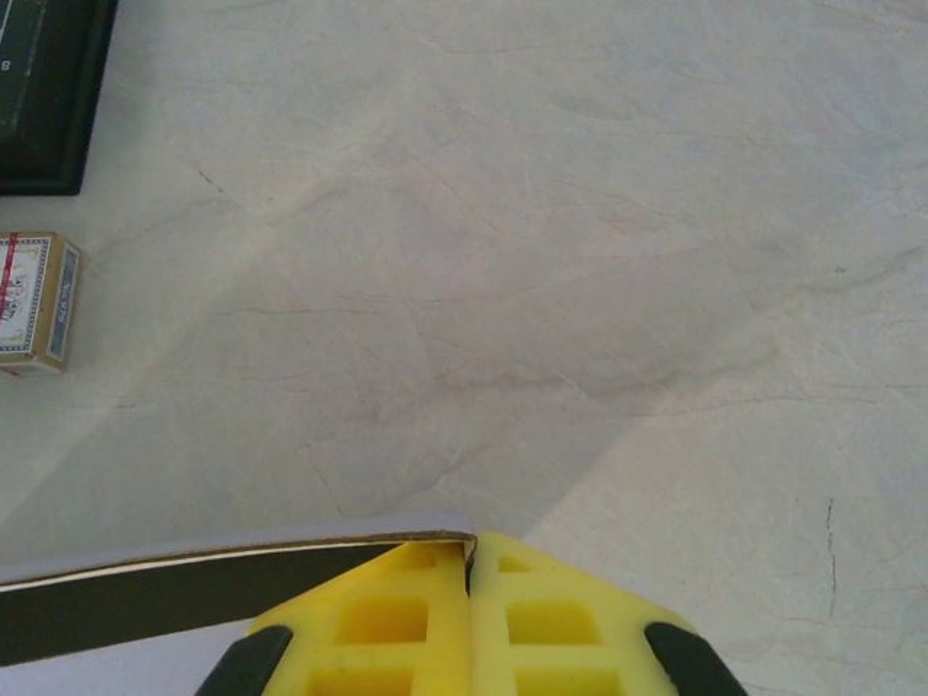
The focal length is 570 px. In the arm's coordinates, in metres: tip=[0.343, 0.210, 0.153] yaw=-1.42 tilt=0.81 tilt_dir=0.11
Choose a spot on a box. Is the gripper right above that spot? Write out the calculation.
Box: pixel (39, 264)
Where the gripper would land: (449, 560)
Offset right in the picture ≈ -0.174 m
Offset up in the picture ≈ 0.119 m
Picture right, in the arm's axes = (cos(yaw), sin(yaw)) = (cos(-1.42), sin(-1.42)) = (0.150, -0.989)
Picture up, in the arm's axes = (-sin(yaw), cos(yaw)) = (0.989, 0.150)
Move = offset right × picture right + offset up × picture up = -0.174 × (0.150, -0.989) + 0.119 × (0.989, 0.150) = (0.092, 0.190) m
Goal = tip + move = (0.343, 0.210) + (0.092, 0.190) = (0.435, 0.400) m
Distance to move = √(0.092² + 0.190²) = 0.211 m
Lined up (within 0.02 m)? 0.211 ≥ 0.02, so no
